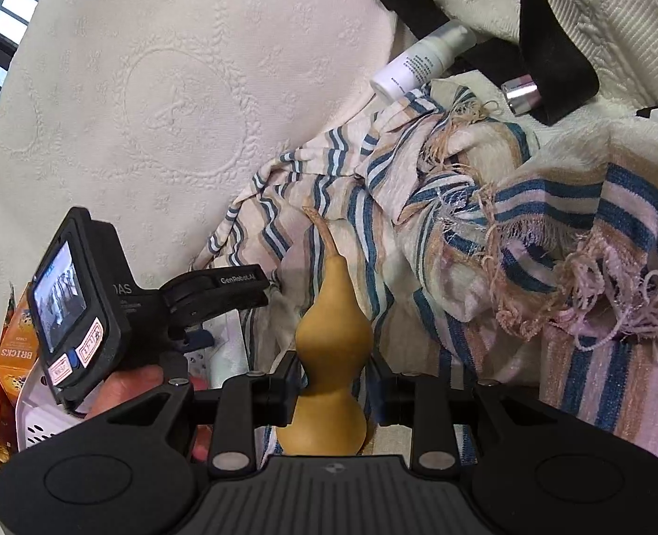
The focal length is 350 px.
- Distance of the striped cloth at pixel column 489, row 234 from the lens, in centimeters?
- It's 12.1 cm away.
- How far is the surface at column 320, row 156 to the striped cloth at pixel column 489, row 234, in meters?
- Roughly 0.232 m.
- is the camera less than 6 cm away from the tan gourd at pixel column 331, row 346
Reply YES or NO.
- NO
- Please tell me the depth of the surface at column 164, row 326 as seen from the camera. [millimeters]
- I'd estimate 179 mm.
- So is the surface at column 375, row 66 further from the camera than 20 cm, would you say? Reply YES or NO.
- YES
